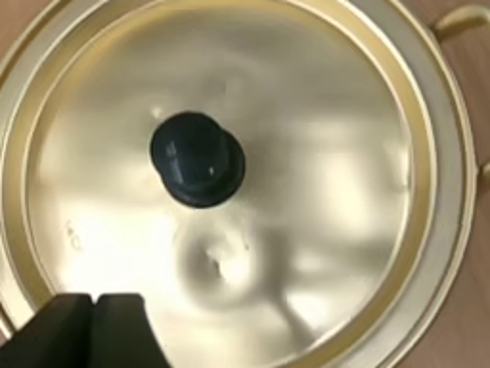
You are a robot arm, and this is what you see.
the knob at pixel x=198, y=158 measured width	2.6 centimeters
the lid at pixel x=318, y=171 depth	24.3 centimeters
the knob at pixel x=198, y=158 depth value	22.3 centimeters
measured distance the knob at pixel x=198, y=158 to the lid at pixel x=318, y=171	4.5 centimeters
